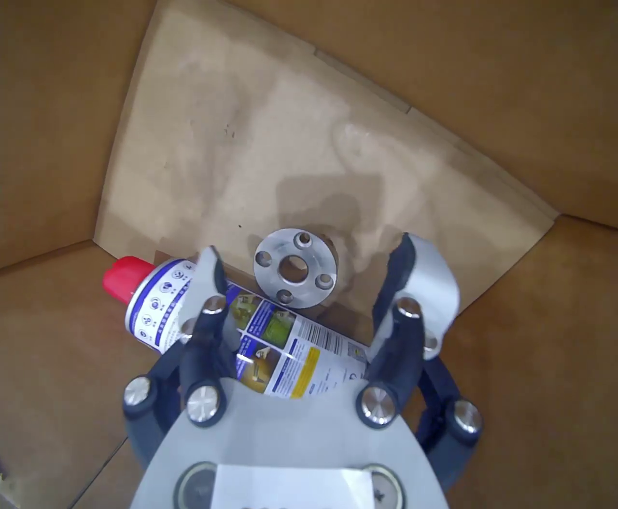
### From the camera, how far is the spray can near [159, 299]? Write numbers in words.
Fourteen centimetres

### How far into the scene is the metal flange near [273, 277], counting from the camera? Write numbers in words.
Sixteen centimetres

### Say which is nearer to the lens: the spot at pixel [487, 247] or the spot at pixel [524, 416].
The spot at pixel [524, 416]

